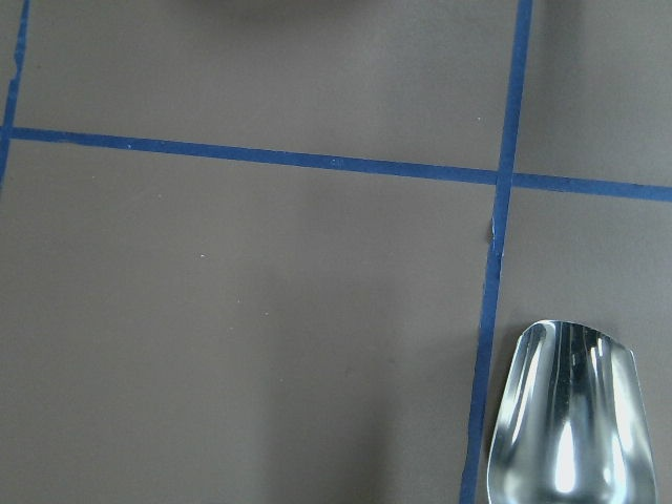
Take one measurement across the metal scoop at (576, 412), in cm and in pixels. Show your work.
Actual size ≈ 9.1 cm
Edges: (498, 412), (644, 412)
Size in the image = 644 − 498 = 146 px
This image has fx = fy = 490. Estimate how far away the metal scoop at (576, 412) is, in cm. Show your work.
Depth = focal length × actual size / size in the image = 490 × 9.1 / 146 = 30.5 cm
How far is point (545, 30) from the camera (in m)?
0.345
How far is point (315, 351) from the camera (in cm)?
35.3
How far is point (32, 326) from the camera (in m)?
0.387
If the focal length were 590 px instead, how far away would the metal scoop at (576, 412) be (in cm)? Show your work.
Depth = focal length × actual size / size in the image = 590 × 9.1 / 146 = 36.8 cm
